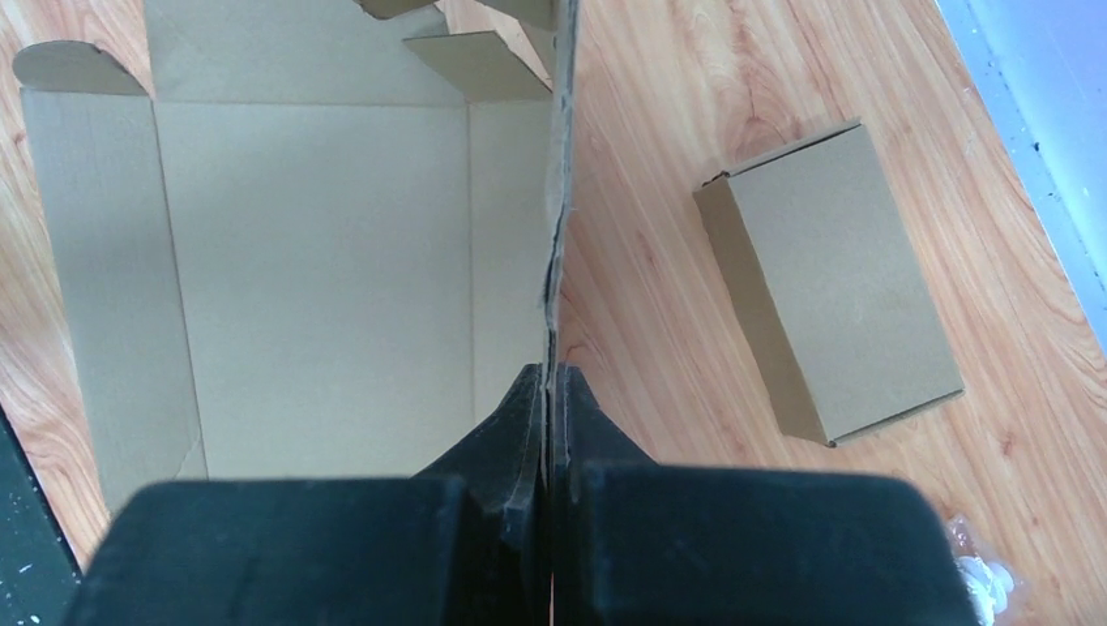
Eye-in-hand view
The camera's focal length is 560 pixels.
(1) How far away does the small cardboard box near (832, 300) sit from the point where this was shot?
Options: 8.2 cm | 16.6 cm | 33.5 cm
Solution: 33.5 cm
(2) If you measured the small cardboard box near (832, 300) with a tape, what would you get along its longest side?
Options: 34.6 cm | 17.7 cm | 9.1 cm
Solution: 17.7 cm
